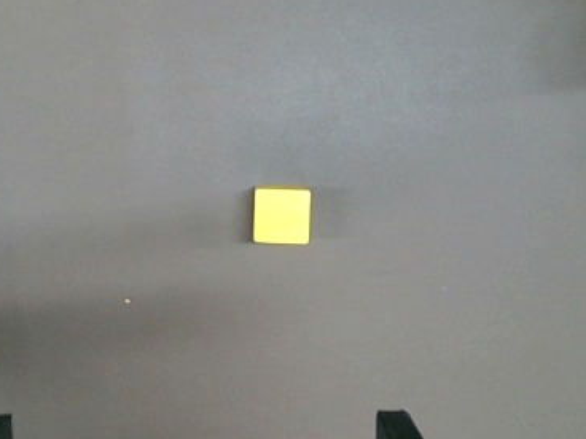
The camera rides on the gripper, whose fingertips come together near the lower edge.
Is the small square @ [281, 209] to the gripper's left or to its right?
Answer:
right
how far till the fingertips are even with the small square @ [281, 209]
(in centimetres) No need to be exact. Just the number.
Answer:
39
